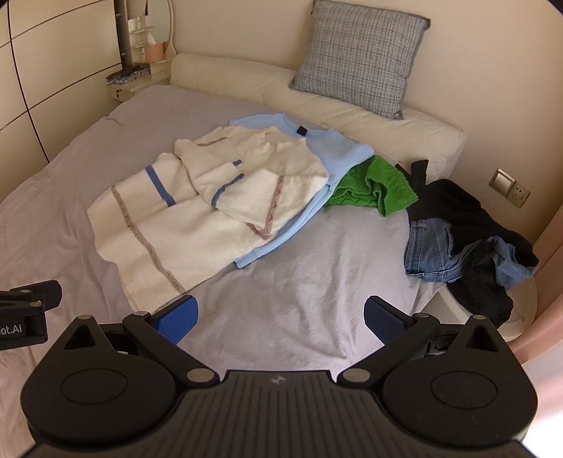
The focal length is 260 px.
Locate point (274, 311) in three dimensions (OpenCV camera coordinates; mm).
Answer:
(-9, 145, 525)

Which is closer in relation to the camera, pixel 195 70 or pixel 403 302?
pixel 403 302

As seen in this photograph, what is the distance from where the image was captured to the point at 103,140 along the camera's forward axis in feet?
2.871

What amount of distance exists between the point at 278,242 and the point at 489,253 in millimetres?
507

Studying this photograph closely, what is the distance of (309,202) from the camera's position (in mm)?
602

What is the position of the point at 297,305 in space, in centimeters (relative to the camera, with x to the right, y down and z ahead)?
(3.8, 13.5, 53.3)

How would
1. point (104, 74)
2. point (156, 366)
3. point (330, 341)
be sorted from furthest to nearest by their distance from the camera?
point (104, 74) → point (330, 341) → point (156, 366)

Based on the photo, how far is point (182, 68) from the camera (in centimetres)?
116.1

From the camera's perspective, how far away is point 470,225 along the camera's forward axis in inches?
24.16

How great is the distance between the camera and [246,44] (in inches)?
40.03

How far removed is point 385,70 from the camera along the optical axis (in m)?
0.659

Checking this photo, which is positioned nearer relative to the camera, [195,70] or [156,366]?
[156,366]

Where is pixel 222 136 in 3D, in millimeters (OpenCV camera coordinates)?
(-180, -329, 786)

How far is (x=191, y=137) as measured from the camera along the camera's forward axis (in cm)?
80.1

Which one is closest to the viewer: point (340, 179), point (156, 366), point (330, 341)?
point (156, 366)

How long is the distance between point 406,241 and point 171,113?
3.227 feet

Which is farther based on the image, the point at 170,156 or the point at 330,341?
the point at 170,156

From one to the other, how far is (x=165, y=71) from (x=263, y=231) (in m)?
1.555

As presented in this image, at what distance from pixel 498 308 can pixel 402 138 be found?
1.904 ft

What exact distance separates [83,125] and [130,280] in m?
1.854

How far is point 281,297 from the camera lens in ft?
1.788

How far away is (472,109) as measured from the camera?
25.20 inches

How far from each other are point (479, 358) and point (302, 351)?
456 mm
